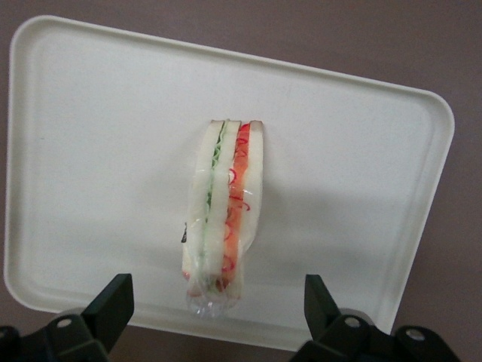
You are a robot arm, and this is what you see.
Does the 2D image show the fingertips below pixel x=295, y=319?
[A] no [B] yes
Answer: [A] no
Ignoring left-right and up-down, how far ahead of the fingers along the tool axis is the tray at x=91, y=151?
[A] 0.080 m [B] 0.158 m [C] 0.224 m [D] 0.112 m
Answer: [D] 0.112 m
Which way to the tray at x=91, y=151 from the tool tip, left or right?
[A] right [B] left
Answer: [B] left
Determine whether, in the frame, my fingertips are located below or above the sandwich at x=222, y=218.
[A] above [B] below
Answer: [B] below
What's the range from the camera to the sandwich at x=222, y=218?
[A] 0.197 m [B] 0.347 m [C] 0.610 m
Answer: [A] 0.197 m
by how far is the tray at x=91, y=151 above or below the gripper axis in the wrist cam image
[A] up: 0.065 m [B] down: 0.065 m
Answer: [A] up: 0.065 m
